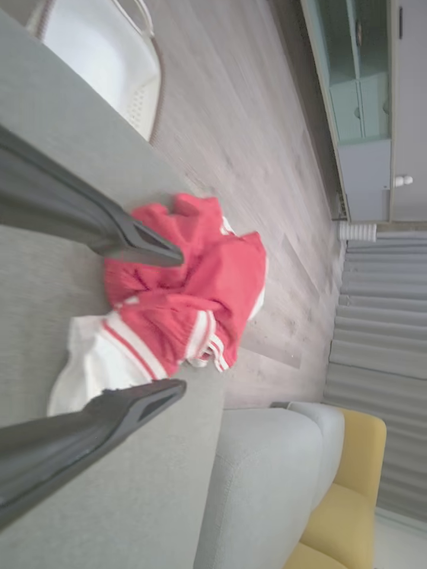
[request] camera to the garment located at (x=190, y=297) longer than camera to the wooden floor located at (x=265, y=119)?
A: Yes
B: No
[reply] B
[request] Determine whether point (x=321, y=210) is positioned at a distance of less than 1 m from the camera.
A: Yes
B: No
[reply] B
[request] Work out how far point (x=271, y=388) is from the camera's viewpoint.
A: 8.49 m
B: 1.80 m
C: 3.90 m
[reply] B
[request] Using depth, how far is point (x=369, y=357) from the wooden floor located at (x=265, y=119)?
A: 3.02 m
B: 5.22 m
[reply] A
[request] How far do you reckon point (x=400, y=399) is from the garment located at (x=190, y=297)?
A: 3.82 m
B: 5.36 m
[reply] A
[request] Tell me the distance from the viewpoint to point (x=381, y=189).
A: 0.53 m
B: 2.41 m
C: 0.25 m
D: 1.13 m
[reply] B
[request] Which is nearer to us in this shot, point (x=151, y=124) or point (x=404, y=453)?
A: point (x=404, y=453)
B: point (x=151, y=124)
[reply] B
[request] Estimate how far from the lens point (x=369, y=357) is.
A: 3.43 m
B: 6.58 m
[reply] A
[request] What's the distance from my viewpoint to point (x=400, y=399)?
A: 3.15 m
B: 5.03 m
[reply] A
